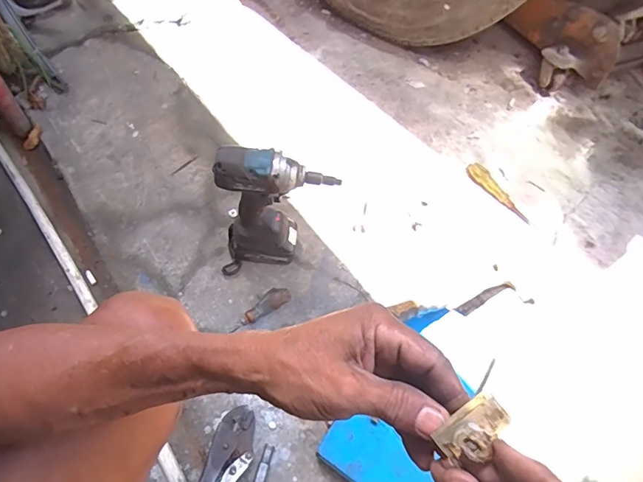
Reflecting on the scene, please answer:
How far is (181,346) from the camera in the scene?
0.930 ft

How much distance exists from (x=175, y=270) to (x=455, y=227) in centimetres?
53.2

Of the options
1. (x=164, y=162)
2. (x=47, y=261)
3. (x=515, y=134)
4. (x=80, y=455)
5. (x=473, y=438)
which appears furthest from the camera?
(x=515, y=134)

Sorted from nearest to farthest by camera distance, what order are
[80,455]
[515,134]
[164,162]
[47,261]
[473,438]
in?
[473,438] < [80,455] < [47,261] < [164,162] < [515,134]

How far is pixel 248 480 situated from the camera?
601 millimetres

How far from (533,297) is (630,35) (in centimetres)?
58.6

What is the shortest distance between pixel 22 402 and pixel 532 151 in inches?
39.42

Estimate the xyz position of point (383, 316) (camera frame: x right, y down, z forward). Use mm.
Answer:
(38, 47, 268)

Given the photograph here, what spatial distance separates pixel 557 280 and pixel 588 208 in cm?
19.9

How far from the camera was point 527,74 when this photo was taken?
1091mm

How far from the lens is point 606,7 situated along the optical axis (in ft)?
3.17

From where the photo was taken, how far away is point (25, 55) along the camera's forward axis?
859 millimetres

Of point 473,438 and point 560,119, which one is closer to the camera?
point 473,438

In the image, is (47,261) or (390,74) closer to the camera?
(47,261)

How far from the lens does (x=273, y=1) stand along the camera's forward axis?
115.4 cm

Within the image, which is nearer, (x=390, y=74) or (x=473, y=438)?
(x=473, y=438)

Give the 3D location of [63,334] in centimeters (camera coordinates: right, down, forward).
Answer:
(-19.4, 7.0, 30.4)

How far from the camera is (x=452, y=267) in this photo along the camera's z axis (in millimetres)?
807

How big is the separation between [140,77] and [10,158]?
1.076ft

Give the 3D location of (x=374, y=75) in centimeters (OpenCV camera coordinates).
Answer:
(12.5, -39.6, 103.9)

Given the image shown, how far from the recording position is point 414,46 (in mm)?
1074

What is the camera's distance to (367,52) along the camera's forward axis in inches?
42.62

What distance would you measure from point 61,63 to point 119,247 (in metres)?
0.52
